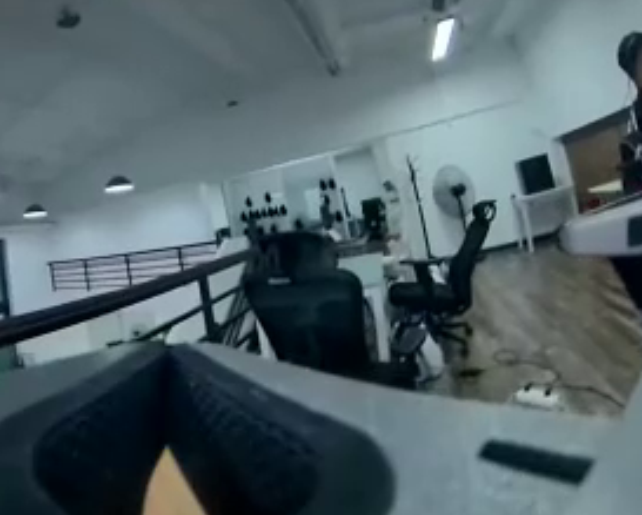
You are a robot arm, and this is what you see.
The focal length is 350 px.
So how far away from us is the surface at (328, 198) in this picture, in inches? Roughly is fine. 216in
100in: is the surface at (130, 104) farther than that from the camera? yes
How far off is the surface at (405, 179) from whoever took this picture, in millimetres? 5593mm
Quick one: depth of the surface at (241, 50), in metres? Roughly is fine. 3.97m
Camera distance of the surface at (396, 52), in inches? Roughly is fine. 208in
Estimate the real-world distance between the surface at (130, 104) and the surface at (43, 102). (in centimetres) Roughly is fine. 132cm
